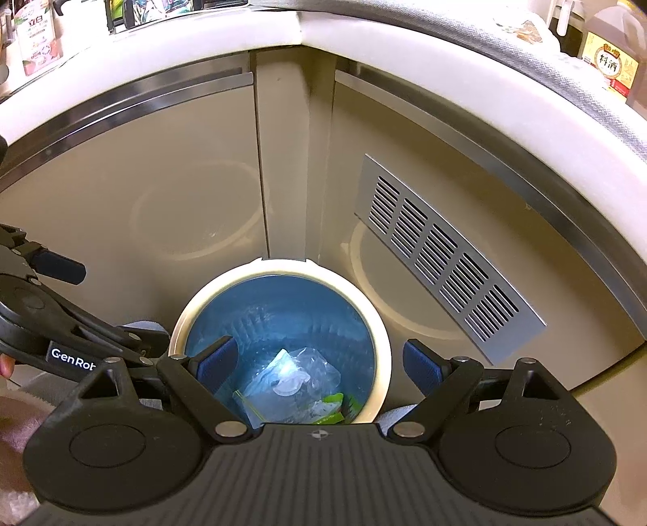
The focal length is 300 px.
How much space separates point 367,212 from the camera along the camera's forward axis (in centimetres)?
33.0

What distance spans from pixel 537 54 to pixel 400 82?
117 millimetres

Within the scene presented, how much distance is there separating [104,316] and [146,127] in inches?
11.34

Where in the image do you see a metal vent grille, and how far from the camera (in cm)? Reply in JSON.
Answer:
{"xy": [444, 259], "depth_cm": 25.2}

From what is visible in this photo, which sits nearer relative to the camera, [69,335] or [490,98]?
[69,335]

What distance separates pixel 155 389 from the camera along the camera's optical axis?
0.077m

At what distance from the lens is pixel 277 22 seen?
0.218 metres

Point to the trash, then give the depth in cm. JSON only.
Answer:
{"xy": [294, 380], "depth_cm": 54.1}

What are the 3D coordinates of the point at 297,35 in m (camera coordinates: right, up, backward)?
(-0.025, 0.238, -0.239)

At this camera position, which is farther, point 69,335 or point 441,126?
point 441,126

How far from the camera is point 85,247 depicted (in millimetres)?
278

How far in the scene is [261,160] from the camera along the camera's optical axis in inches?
13.89

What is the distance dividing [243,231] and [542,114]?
0.387m

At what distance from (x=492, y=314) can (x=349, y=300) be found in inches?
8.37

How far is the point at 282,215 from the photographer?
0.446 meters

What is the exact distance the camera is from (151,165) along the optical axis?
26.9 centimetres

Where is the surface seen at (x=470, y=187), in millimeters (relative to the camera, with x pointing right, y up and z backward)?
(110, 61, -198)

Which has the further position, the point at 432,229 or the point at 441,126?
the point at 432,229

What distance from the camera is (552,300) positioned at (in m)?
0.167
